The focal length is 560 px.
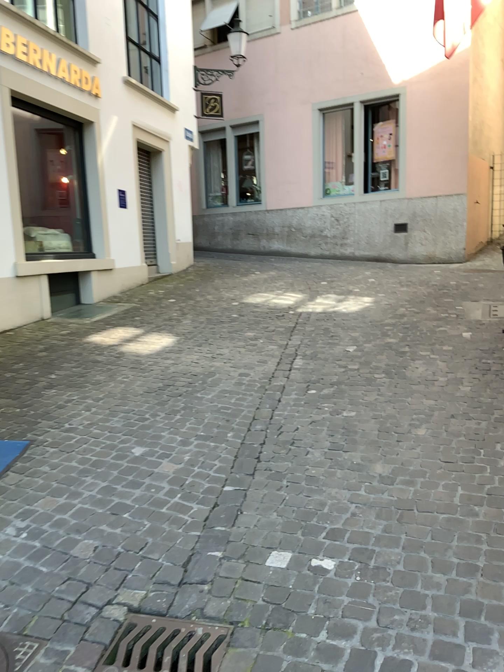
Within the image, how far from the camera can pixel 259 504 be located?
2660 millimetres

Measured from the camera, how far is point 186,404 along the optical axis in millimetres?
3959

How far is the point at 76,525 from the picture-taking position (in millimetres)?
2518

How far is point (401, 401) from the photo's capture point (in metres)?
3.75

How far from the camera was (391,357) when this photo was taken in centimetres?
476

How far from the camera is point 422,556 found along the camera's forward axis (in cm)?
214

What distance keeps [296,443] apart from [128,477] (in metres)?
0.98

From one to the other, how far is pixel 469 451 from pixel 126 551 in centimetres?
180

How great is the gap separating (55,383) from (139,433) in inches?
48.6

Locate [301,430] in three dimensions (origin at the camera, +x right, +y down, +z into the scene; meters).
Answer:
(0.30, 0.59, 3.45)

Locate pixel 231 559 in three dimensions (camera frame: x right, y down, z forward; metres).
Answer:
(-0.09, 0.91, 2.26)

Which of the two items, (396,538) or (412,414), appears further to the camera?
(412,414)

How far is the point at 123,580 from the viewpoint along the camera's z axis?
7.13 feet

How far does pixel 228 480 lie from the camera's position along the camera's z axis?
2912mm

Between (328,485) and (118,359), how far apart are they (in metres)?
2.78

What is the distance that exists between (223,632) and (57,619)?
60 centimetres

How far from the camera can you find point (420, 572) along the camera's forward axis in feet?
6.76

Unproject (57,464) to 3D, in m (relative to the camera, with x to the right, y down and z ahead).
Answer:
(-1.07, 0.72, 3.07)

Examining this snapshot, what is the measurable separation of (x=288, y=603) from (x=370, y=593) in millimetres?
290
